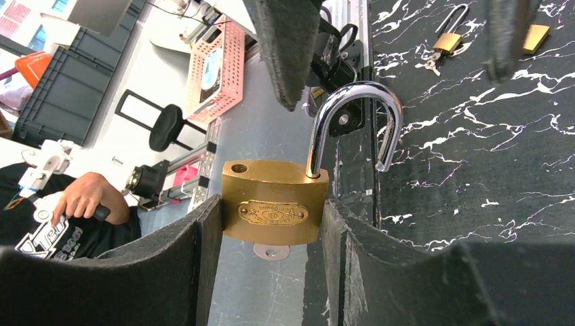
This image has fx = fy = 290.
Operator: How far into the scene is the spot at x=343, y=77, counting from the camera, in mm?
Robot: 504 millimetres
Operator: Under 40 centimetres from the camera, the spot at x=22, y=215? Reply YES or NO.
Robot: NO
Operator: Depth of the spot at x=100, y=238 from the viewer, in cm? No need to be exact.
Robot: 102 centimetres
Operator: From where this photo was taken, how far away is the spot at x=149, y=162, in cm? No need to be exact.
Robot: 213 centimetres
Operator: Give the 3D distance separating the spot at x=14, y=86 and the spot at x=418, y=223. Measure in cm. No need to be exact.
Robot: 249 centimetres
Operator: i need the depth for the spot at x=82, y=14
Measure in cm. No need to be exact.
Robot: 78 centimetres
